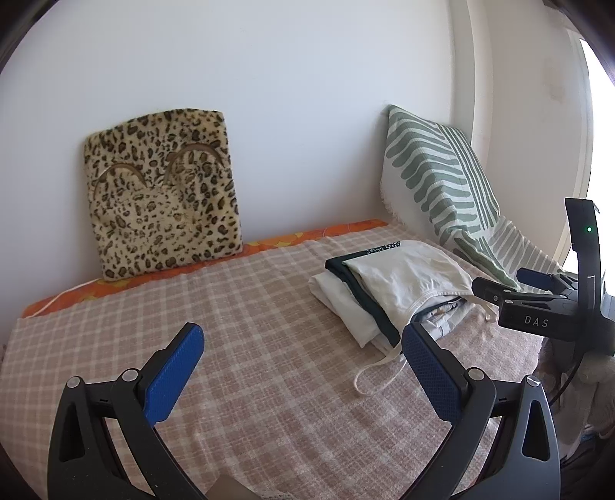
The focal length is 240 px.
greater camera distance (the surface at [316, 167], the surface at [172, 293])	surface at [316, 167]
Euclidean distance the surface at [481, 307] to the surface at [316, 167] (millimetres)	574
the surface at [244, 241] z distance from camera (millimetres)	661
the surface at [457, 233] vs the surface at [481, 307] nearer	surface at [481, 307]
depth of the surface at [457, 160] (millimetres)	751
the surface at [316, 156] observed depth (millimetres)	660
